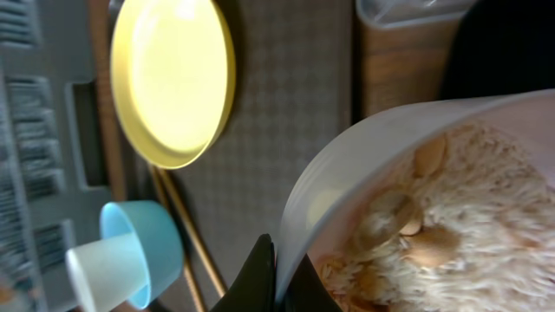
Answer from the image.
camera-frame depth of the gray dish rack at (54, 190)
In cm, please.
about 36.5 cm
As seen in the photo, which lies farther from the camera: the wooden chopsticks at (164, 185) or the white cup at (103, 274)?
the wooden chopsticks
